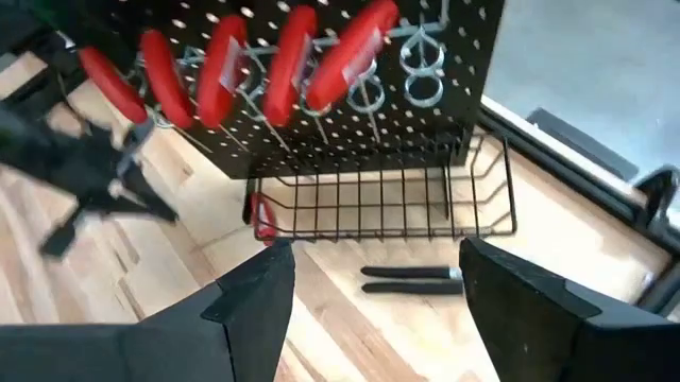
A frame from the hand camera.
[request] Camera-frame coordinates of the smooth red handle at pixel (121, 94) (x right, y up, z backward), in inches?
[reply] [-5.7, 2.5, -8.7]
